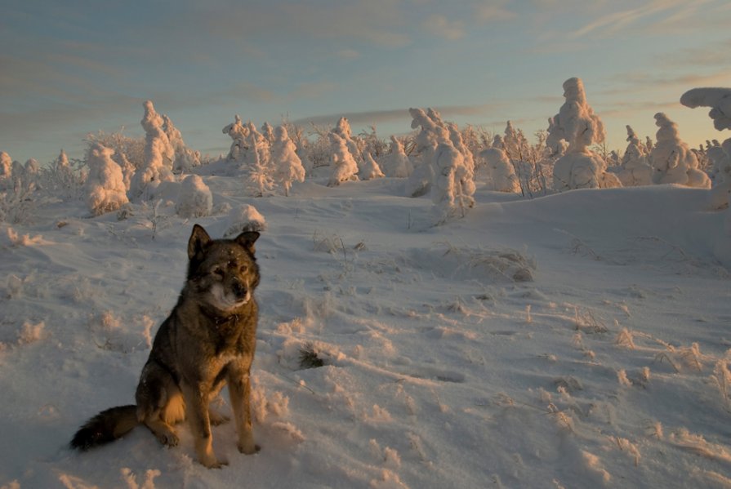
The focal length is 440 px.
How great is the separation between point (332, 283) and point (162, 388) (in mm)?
4320

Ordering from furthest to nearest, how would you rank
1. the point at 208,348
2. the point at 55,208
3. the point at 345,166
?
the point at 345,166, the point at 55,208, the point at 208,348

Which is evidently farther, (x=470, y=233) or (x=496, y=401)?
(x=470, y=233)

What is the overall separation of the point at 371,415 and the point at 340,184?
22956mm

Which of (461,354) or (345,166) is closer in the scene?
(461,354)

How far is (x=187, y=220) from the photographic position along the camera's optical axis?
11.8 m

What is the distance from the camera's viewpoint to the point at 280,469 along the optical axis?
8.93 ft

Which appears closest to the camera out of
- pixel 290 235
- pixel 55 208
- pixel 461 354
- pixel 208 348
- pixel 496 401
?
pixel 208 348

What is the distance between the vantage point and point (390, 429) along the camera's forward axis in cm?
304

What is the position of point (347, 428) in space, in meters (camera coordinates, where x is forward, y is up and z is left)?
(3.09, -1.28, 0.13)

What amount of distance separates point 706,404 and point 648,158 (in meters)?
35.3

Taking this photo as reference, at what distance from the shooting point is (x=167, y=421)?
2941 mm

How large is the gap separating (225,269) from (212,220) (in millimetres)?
11019

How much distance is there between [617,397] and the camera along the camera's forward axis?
11.2 feet

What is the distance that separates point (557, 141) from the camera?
19.7 m

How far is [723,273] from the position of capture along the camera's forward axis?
7.57 meters

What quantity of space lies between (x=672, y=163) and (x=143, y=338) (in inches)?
832

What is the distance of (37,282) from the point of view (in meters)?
5.88

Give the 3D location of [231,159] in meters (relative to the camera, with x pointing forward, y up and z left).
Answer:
(43.31, 8.32, 13.11)

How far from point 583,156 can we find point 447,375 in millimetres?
17114

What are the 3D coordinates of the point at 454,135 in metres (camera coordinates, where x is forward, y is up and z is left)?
(24.83, 6.10, -5.00)

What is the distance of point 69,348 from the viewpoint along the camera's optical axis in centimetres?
413
